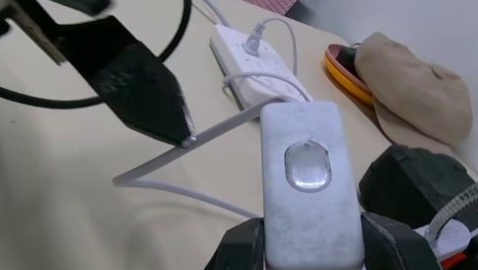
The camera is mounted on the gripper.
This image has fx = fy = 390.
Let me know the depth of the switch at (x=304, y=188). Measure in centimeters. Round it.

10 cm.

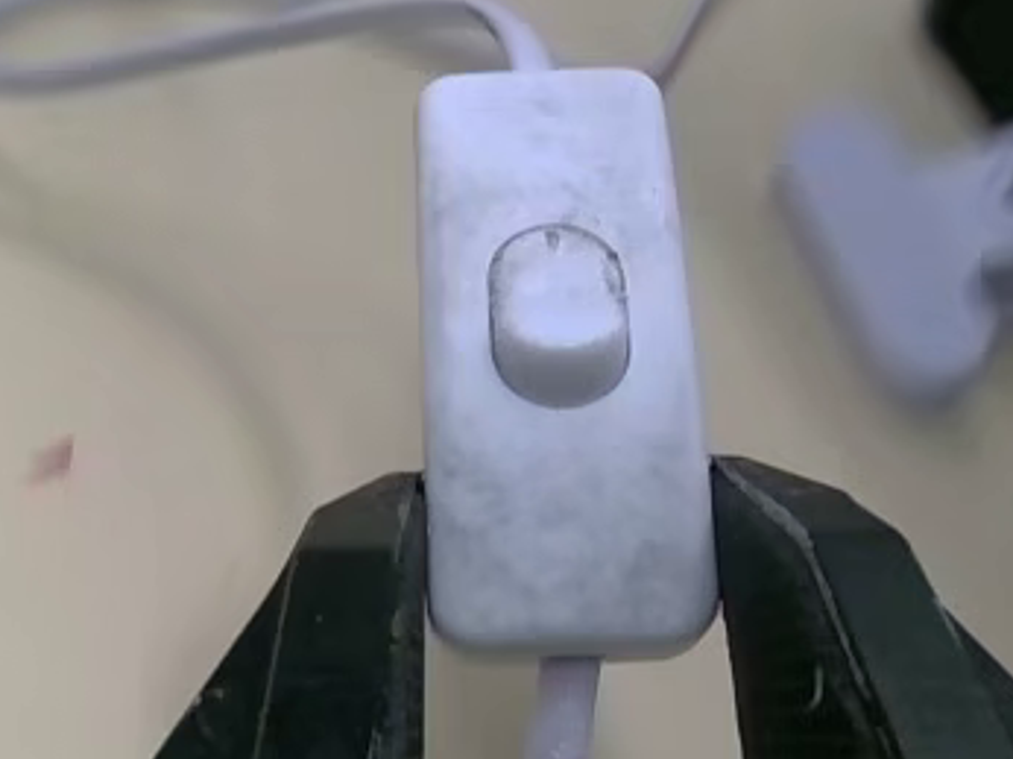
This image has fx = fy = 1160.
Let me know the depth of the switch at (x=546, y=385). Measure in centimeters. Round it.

9 cm.

